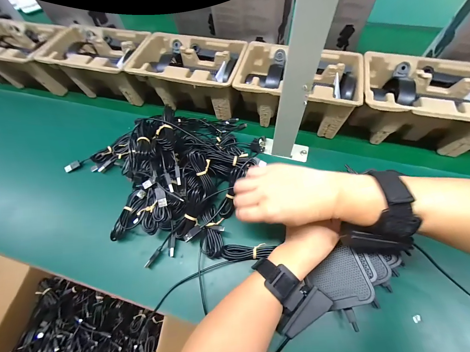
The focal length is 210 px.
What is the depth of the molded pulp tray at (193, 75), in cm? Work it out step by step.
Opposite edges: (126, 63), (232, 81)
Actual size ≈ 24.6 cm
Size in the image = sqrt((232 - 126)^2 + (81 - 63)^2) = 108 px
Depth = focal length * actual size / size in the image = 210 * 24.6 / 108 = 47.8 cm
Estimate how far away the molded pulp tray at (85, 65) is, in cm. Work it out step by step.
Opposite edges: (35, 58), (144, 103)
Actual size ≈ 28.8 cm
Size in the image = sqrt((144 - 35)^2 + (103 - 58)^2) = 118 px
Depth = focal length * actual size / size in the image = 210 * 28.8 / 118 = 51.3 cm
